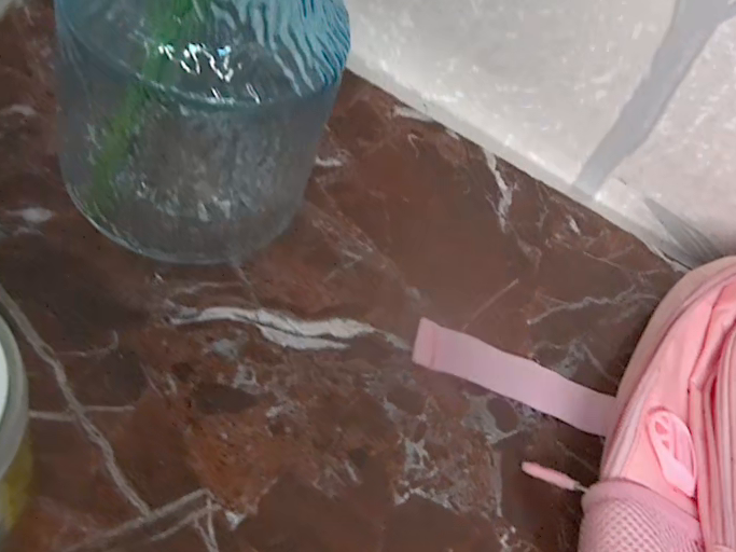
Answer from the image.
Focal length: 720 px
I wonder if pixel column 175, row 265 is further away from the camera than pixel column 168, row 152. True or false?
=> True.
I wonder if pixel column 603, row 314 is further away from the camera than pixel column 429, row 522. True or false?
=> True.
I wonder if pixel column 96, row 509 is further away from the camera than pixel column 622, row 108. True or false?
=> False.
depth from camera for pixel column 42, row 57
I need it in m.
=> 0.421 m.
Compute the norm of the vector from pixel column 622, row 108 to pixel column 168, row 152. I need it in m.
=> 0.304 m.
